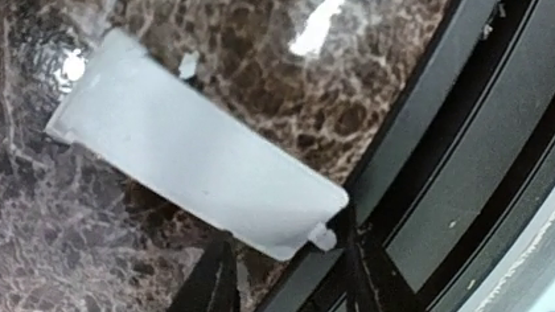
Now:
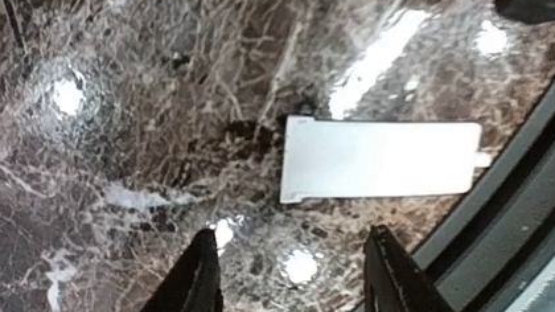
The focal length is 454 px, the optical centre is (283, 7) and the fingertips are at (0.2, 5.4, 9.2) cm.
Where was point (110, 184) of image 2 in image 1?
out of view
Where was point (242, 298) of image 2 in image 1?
out of view
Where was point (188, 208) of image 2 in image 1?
out of view
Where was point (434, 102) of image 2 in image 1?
[232, 88]
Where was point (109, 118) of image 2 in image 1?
out of view
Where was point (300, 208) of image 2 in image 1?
[104, 245]
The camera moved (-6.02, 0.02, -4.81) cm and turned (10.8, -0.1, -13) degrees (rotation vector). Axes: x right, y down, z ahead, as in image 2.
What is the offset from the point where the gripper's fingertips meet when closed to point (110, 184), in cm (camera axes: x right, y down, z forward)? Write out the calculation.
Same point in image 1: out of view, so can't triangulate
Depth by eye ≈ 12.2 cm
Right of the camera ≈ -5.2 cm
Down from the camera ≈ 5.3 cm
From the fingertips = (right, down, depth) − fingertips = (-5.2, 5.3, 12.2) − (0.2, 5.4, 9.2) = (-5.4, -0.1, 3.0) cm
Between the fingers? no
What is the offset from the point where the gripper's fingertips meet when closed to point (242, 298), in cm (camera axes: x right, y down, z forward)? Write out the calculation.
Same point in image 1: out of view, so can't triangulate
Depth by eye ≈ 12.7 cm
Right of the camera ≈ -1.3 cm
Down from the camera ≈ 9.5 cm
From the fingertips = (right, down, depth) − fingertips = (-1.3, 9.5, 12.7) − (0.2, 5.4, 9.2) = (-1.5, 4.1, 3.5) cm
Between the fingers? no
